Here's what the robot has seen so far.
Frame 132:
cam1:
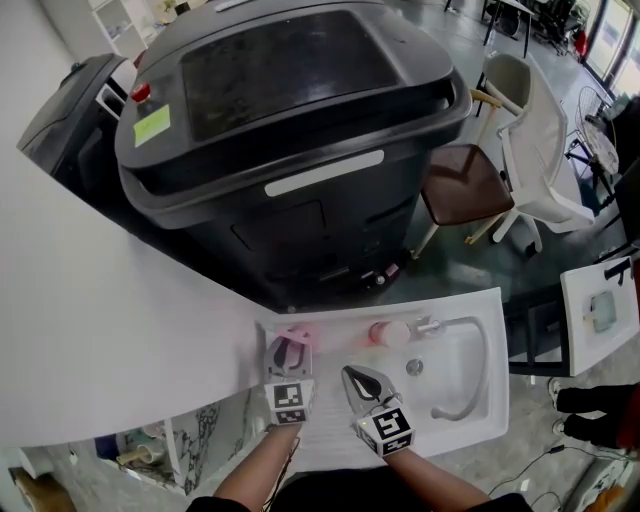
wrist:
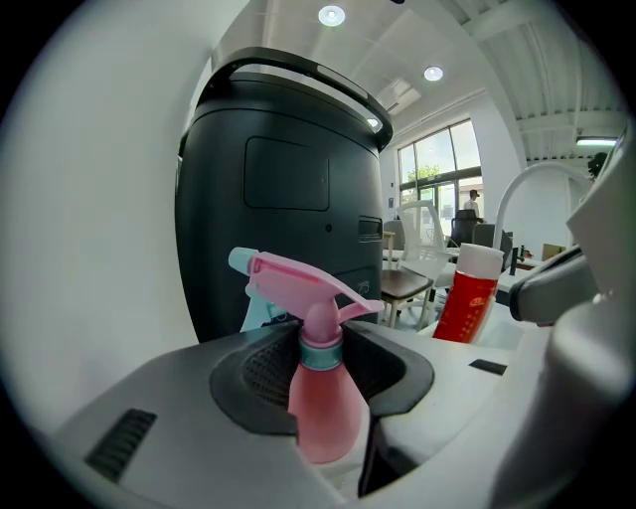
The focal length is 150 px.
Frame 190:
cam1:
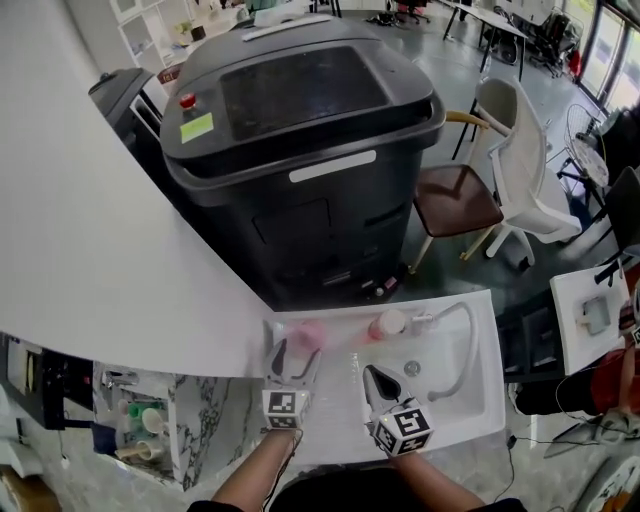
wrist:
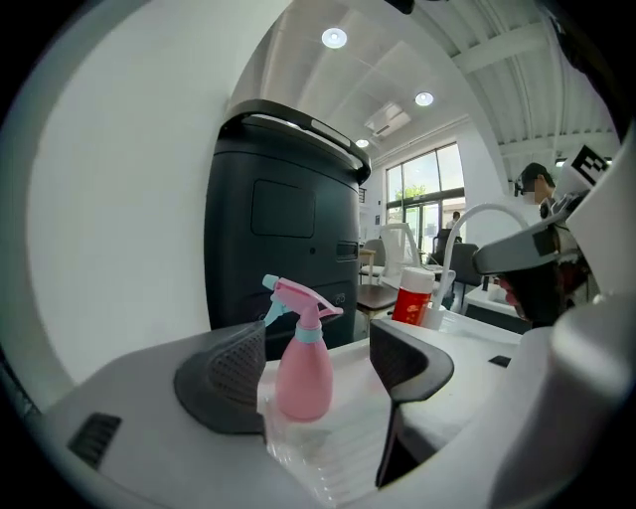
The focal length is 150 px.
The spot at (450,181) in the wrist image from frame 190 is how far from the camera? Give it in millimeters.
3545 millimetres.
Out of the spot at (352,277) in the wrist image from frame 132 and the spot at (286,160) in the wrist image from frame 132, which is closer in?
The spot at (286,160) in the wrist image from frame 132.
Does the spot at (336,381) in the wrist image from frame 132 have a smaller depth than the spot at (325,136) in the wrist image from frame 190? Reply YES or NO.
YES.
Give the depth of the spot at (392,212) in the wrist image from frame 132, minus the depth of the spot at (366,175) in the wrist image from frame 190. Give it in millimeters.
5124 millimetres.
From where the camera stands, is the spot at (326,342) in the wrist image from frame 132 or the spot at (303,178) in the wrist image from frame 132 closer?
The spot at (326,342) in the wrist image from frame 132.
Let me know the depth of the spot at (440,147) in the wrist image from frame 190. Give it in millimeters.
3523 millimetres.
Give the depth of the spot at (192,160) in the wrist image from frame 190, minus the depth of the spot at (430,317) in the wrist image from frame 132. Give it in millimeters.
-780 millimetres.
